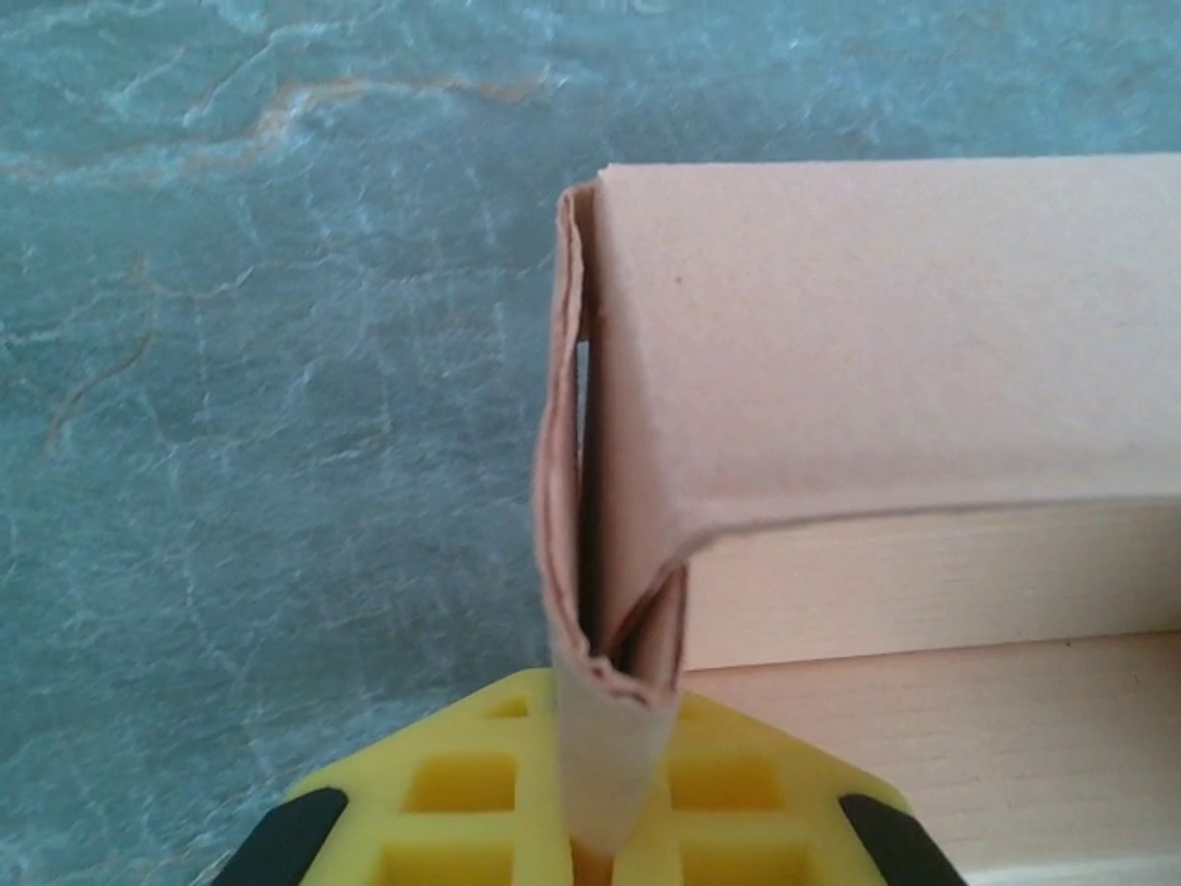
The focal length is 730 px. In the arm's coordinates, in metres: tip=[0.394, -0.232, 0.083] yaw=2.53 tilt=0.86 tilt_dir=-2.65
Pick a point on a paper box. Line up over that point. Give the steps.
Paper box: at (862, 471)
Spot straight below the gripper: (441, 695)
Offset right in the picture ≈ 0.001 m
Offset up in the picture ≈ 0.021 m
Picture right, in the arm's axes = (cos(yaw), sin(yaw)) = (cos(2.53), sin(2.53)) = (-0.819, 0.574)
Picture up, in the arm's axes = (-sin(yaw), cos(yaw)) = (-0.574, -0.819)
Move = offset right · picture right + offset up · picture up = 0.001 · (-0.819, 0.574) + 0.021 · (-0.574, -0.819) = (-0.013, -0.017) m
Target = tip + move = (0.394, -0.232) + (-0.013, -0.017) = (0.381, -0.249) m
Length of the move = √((-0.013)² + (-0.017)²) = 0.021 m
Lined up already (within 0.02 m)? 0.021 ≥ 0.02, so no
